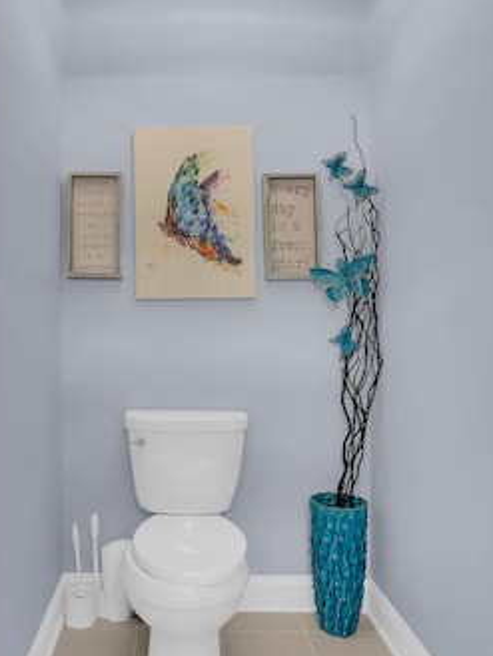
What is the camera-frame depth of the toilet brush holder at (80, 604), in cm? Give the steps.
Edge pixels: (80, 580), (80, 629)
Real span across the line of sight ≈ 17.4 cm
Span in the image = 629 - 580 = 49 px
Focal length ≈ 610 px
Depth = focal length · real span / span in the image = 610 · 17.4 / 49 = 216.6 cm
